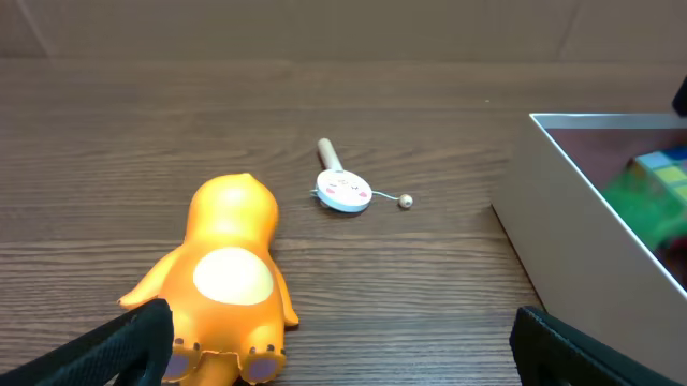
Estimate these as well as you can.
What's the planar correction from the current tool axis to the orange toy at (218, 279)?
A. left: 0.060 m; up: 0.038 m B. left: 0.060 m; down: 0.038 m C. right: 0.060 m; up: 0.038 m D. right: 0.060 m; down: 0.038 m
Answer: B.
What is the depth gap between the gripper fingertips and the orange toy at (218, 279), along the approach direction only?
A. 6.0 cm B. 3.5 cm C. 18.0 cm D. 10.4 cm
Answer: A.
